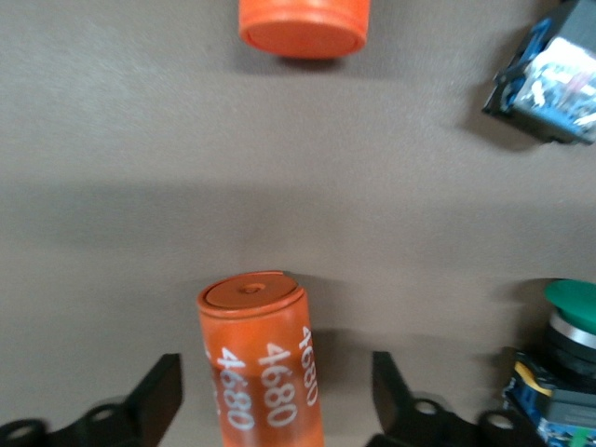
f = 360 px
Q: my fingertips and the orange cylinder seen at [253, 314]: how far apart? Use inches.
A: 1.8 in
